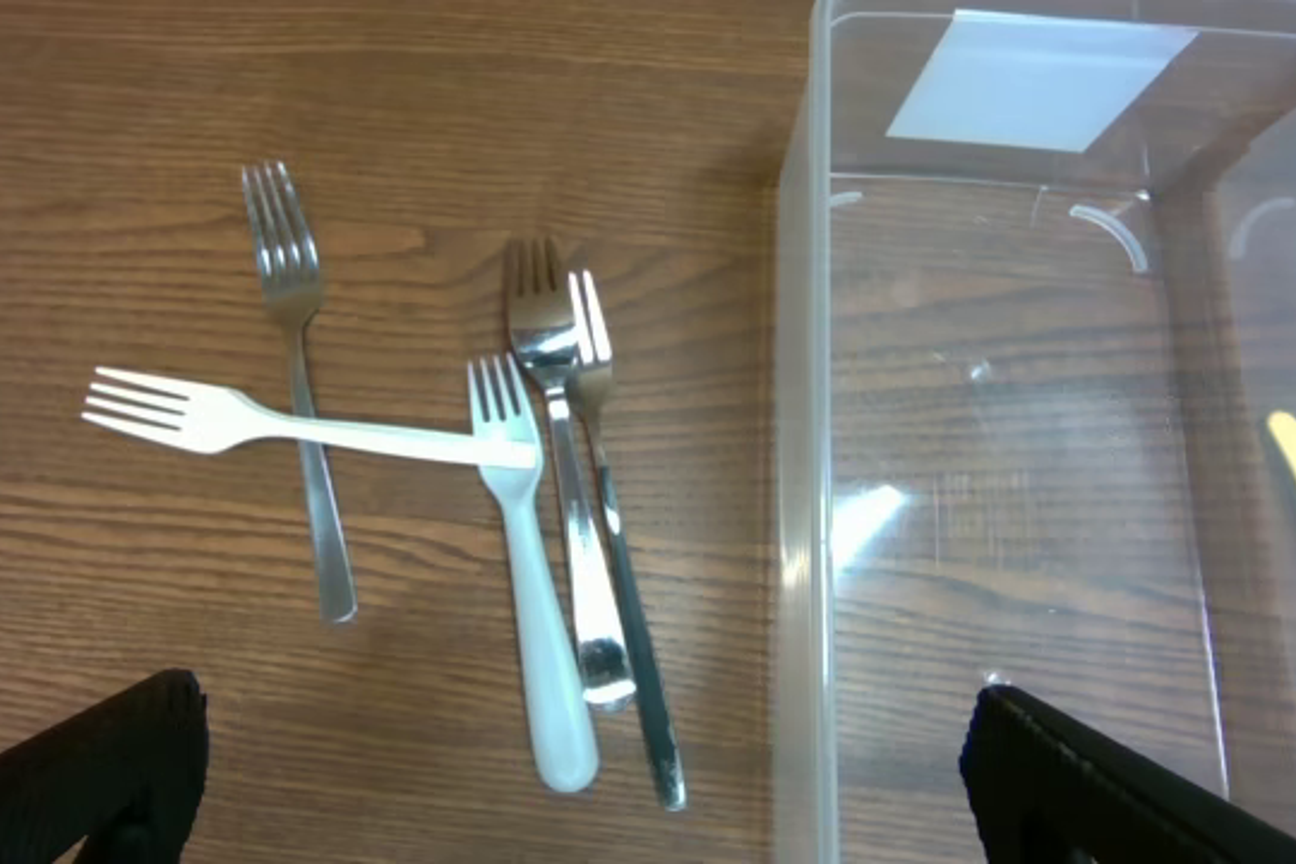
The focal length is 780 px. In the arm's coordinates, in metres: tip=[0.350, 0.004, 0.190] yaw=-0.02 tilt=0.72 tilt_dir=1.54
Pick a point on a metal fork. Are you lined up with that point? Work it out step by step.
Metal fork: pixel (543, 327)
Spot straight below the gripper: (582, 664)
Gap right in the picture: about -0.017 m
Gap up in the picture: about 0.128 m
Picture right, in the arm's axes = (cos(yaw), sin(yaw)) = (cos(-0.02), sin(-0.02)) = (1.000, -0.020)
Picture up, in the arm's axes = (-sin(yaw), cos(yaw)) = (0.020, 1.000)
Move = gap right * picture right + gap up * picture up = -0.017 * (1.000, -0.020) + 0.128 * (0.020, 1.000) = (-0.014, 0.128) m
Target = tip + move = (0.350, 0.004) + (-0.014, 0.128) = (0.336, 0.132) m
Distance to move = sqrt((-0.014)^2 + 0.128^2) = 0.129 m
Lined up (within 0.02 m)? 0.129 >= 0.02, so no
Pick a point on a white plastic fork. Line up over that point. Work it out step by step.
White plastic fork: pixel (190, 416)
Spot straight below the gripper: (582, 664)
Gap right in the picture: about -0.155 m
Gap up in the picture: about 0.092 m
Picture right, in the arm's axes = (cos(yaw), sin(yaw)) = (cos(-0.02), sin(-0.02)) = (1.000, -0.020)
Picture up, in the arm's axes = (-sin(yaw), cos(yaw)) = (0.020, 1.000)
Move = gap right * picture right + gap up * picture up = -0.155 * (1.000, -0.020) + 0.092 * (0.020, 1.000) = (-0.153, 0.095) m
Target = tip + move = (0.350, 0.004) + (-0.153, 0.095) = (0.197, 0.099) m
Distance to move = sqrt((-0.153)^2 + 0.095^2) = 0.180 m
Lined up before the move (within 0.02 m)? 0.180 >= 0.02, so no
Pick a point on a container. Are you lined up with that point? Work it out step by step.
Container: pixel (1064, 241)
Spot straight below the gripper: (582, 664)
Gap right in the picture: about 0.203 m
Gap up in the picture: about 0.173 m
Picture right, in the arm's axes = (cos(yaw), sin(yaw)) = (cos(-0.02), sin(-0.02)) = (1.000, -0.020)
Picture up, in the arm's axes = (-sin(yaw), cos(yaw)) = (0.020, 1.000)
Move = gap right * picture right + gap up * picture up = 0.203 * (1.000, -0.020) + 0.173 * (0.020, 1.000) = (0.206, 0.169) m
Target = tip + move = (0.350, 0.004) + (0.206, 0.169) = (0.556, 0.173) m
Distance to move = sqrt(0.206^2 + 0.169^2) = 0.266 m
Lined up (within 0.02 m)? 0.266 >= 0.02, so no
